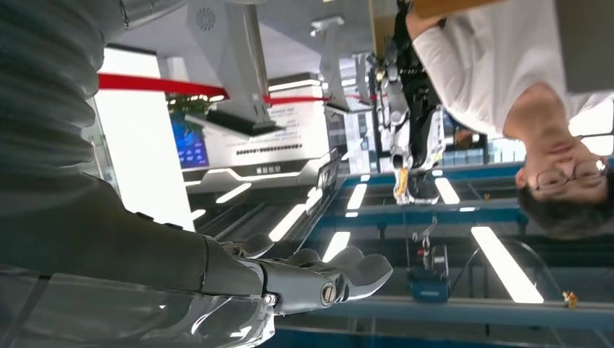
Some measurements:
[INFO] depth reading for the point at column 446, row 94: 91.3 centimetres
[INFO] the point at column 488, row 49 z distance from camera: 84.5 centimetres
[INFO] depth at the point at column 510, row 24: 80.4 centimetres
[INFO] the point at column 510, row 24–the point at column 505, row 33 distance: 2.4 centimetres
